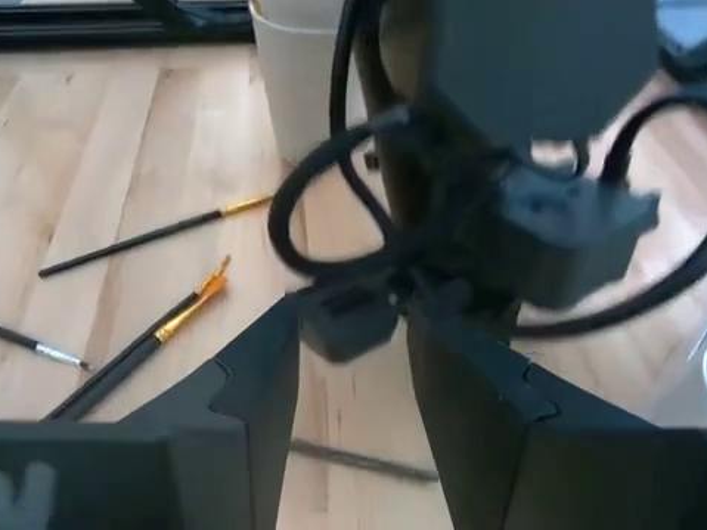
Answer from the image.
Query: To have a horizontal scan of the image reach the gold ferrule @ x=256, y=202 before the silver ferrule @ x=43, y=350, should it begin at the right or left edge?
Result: right
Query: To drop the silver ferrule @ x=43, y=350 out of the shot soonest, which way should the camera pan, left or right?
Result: right
